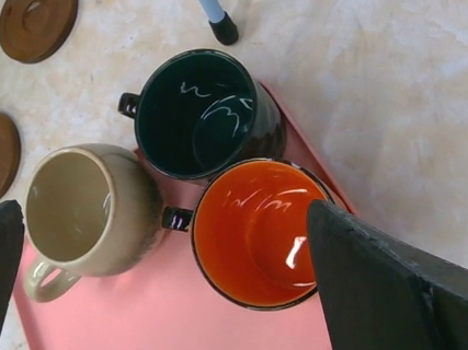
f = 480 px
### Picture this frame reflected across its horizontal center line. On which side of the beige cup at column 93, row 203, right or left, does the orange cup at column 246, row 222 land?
Right

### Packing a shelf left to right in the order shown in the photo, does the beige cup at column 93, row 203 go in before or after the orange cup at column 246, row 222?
Before

